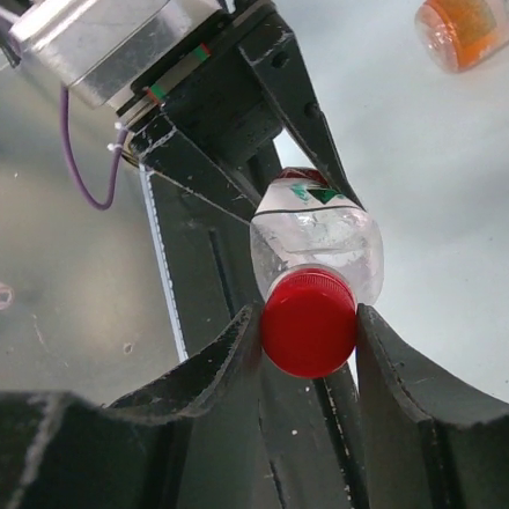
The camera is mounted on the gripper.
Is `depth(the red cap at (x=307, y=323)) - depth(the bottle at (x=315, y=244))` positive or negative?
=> Negative
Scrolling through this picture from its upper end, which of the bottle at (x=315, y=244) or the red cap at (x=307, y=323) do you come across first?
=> The bottle
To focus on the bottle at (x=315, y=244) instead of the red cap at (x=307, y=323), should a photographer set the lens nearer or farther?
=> Farther
